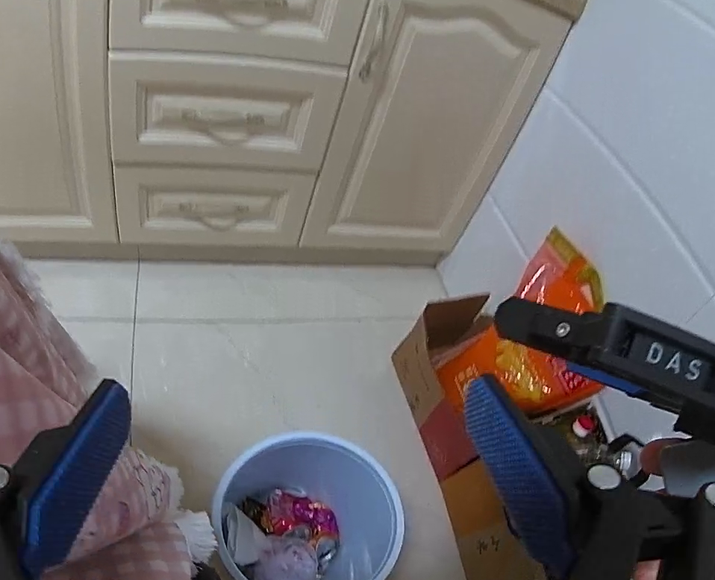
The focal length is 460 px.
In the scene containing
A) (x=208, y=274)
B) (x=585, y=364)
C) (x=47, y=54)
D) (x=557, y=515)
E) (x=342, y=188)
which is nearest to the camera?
(x=557, y=515)

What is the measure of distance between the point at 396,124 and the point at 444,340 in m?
0.490

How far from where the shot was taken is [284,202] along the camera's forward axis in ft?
3.064

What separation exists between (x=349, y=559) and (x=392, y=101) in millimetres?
798

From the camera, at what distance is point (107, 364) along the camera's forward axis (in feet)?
2.685

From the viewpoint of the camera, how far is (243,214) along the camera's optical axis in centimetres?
93.3

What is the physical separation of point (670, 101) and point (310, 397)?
0.874 m

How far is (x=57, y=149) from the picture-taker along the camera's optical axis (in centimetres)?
67.7

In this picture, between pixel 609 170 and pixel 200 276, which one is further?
pixel 200 276

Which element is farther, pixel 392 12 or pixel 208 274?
pixel 208 274

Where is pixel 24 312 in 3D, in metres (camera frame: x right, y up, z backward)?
(-0.222, -0.019, -0.250)

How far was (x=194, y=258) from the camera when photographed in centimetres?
101.3

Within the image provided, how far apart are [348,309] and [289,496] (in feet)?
1.616

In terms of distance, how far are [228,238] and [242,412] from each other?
1.249 feet

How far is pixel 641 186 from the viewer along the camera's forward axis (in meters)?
0.652

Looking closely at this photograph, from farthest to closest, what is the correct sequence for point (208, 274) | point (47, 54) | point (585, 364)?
1. point (208, 274)
2. point (47, 54)
3. point (585, 364)

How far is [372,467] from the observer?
1.958 feet

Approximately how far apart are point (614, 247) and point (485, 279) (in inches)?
15.34

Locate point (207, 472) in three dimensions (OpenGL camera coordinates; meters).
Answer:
(-0.263, -0.339, -0.764)

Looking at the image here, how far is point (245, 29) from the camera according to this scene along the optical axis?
615 millimetres

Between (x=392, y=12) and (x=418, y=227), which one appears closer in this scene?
(x=392, y=12)

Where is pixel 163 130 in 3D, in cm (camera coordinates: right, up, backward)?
(-33.7, 27.9, -72.0)

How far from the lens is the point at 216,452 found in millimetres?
792
